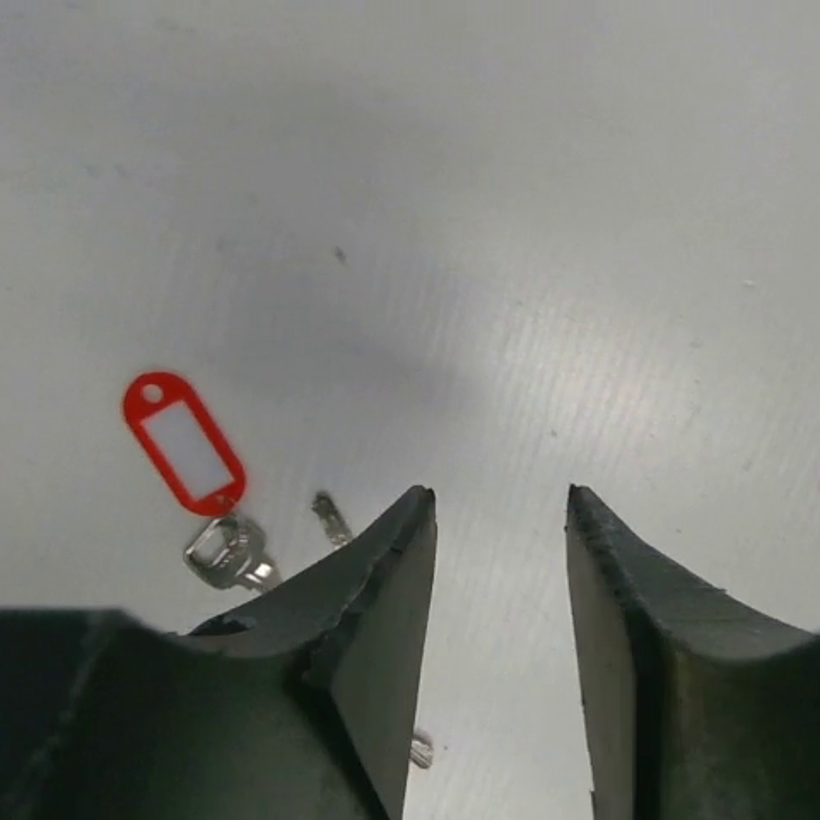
> Scanning the image from right to left, would you reach the red-tagged key seen at 166,414 before or after the gripper?
after
> Would taping a card over the left half of the image leave the red-tagged key seen at 166,414 mostly uncovered?
no
